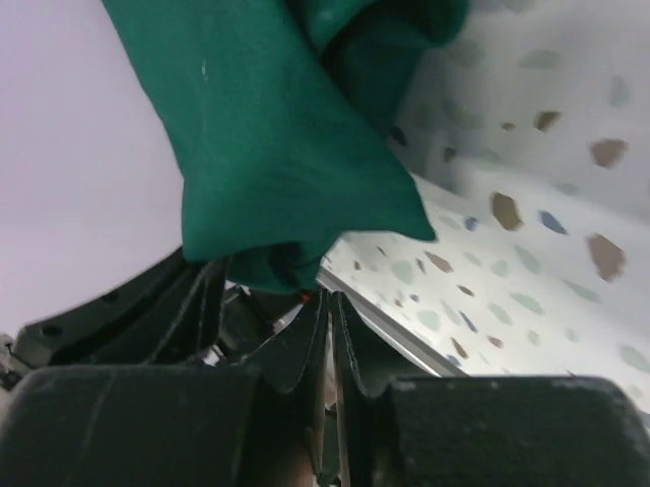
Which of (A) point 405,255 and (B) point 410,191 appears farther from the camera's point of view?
(A) point 405,255

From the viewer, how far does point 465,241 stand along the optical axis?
203 mm

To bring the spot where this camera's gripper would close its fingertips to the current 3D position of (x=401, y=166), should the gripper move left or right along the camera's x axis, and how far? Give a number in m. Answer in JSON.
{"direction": "right", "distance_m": 0.027}

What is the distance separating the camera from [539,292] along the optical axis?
0.180 m

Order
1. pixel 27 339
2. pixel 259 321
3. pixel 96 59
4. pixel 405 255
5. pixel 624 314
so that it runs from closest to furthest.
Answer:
pixel 624 314
pixel 27 339
pixel 405 255
pixel 259 321
pixel 96 59

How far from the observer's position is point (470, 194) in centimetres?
17.8

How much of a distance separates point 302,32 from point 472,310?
182 millimetres

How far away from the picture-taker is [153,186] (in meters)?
0.686

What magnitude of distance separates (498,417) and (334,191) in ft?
0.441

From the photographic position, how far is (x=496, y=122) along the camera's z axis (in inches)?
5.65

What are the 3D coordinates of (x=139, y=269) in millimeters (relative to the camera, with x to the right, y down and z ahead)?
(-357, 36, 733)

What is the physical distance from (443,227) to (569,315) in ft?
0.235

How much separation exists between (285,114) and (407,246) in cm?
14.8

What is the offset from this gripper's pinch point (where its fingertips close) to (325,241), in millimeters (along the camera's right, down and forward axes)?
(-3, -22, 70)

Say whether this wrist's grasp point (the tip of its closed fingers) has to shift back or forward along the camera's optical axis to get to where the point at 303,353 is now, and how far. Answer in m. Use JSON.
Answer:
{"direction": "back", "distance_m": 0.064}

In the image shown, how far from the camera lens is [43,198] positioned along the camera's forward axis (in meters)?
0.602

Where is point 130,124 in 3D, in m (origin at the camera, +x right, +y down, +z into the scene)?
(-0.321, -0.199, 0.627)

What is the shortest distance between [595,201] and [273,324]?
46.5cm

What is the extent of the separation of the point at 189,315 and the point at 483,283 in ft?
0.541

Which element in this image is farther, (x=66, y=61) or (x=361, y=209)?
(x=66, y=61)

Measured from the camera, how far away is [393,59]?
150mm

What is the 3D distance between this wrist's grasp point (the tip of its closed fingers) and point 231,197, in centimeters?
6.0

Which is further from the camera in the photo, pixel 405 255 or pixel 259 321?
pixel 259 321

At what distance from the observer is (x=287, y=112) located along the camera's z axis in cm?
13.0

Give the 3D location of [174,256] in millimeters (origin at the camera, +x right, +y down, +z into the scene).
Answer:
(-91, 4, 228)

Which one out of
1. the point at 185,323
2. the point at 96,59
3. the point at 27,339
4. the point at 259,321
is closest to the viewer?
the point at 27,339

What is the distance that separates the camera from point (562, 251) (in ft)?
0.508
